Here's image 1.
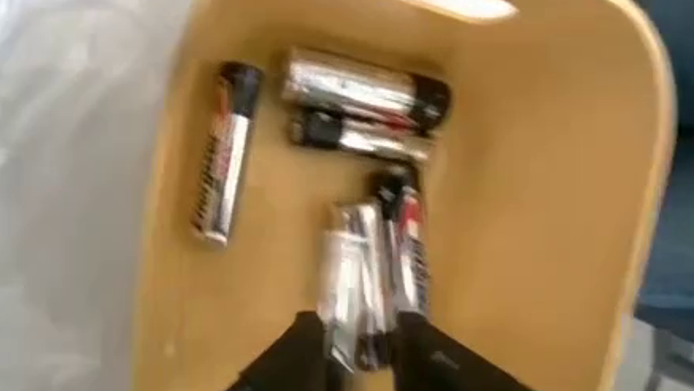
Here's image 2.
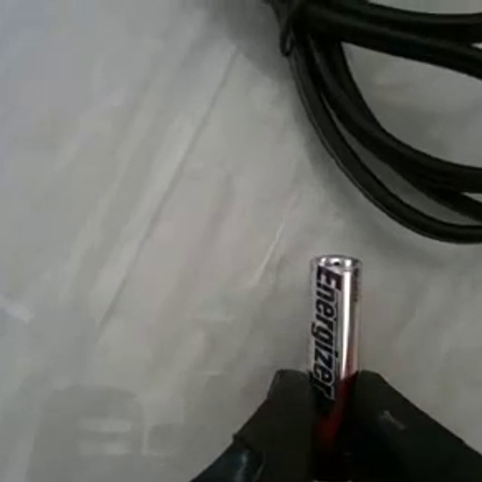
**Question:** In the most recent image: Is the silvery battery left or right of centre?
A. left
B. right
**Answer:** B

